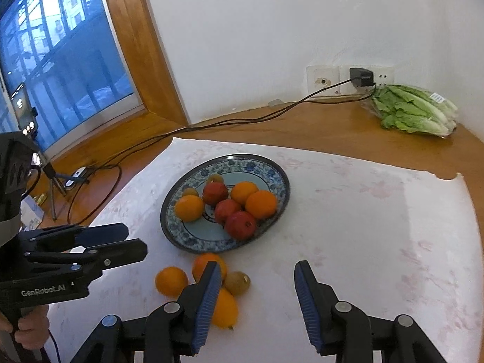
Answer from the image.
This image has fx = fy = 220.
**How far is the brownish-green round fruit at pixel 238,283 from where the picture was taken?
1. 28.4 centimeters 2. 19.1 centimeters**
2

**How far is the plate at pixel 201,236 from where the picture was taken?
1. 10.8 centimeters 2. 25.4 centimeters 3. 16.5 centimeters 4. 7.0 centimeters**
2

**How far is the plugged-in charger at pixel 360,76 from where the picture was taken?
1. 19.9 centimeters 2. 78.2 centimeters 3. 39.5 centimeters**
3

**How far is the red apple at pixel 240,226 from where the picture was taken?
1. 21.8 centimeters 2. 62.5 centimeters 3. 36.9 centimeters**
1

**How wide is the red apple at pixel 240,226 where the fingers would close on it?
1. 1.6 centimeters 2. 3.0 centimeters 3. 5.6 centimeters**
2

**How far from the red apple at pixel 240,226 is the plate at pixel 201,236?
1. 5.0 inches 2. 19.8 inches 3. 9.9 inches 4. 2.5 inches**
4

